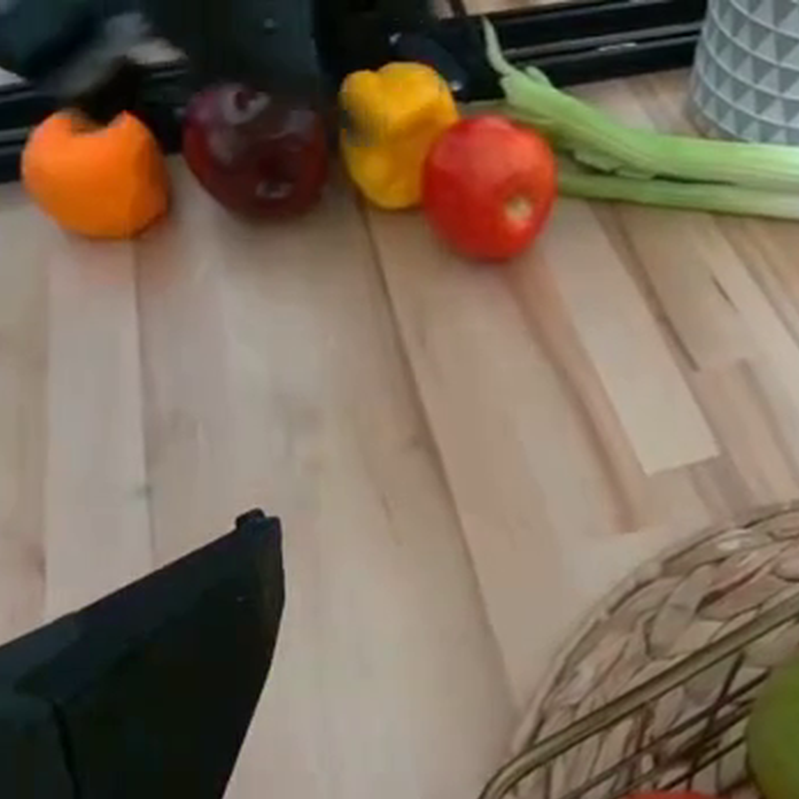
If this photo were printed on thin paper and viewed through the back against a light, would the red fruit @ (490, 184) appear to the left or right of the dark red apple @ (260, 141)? Left.
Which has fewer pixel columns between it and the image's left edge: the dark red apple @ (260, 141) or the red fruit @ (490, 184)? The dark red apple.
